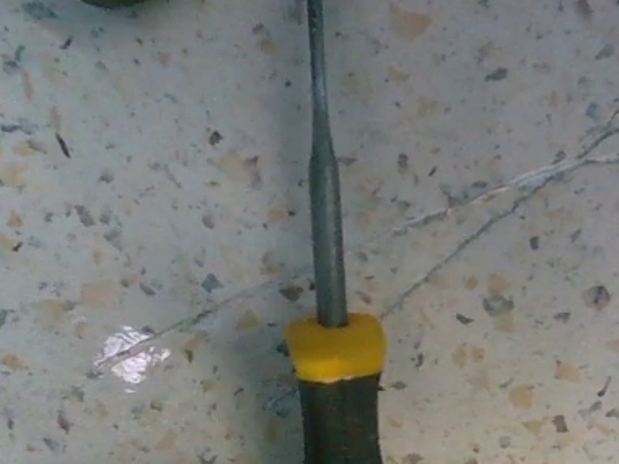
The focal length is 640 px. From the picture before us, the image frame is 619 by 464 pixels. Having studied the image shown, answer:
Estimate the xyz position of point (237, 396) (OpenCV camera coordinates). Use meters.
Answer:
(-0.011, 0.024, 0.094)

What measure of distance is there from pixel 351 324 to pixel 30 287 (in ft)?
0.158

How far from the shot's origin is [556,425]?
0.089 m

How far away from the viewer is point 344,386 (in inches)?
2.95

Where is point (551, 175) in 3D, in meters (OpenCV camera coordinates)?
(0.033, -0.008, 0.084)

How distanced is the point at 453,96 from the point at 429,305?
1.13 inches

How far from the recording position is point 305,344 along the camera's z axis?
77mm

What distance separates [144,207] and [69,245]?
0.49 inches

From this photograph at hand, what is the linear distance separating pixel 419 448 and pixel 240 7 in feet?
0.219

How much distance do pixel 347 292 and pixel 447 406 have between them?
0.074 feet

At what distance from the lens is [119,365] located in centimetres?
9.5

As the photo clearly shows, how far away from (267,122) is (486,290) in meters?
0.038

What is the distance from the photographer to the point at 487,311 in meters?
0.088

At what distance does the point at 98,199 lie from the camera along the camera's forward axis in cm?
9.2

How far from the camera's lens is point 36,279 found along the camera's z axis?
3.74 inches

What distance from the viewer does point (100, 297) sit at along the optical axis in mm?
94

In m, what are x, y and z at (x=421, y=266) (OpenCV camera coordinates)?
(0.016, 0.005, 0.088)

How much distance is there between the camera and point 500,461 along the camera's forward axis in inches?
3.56
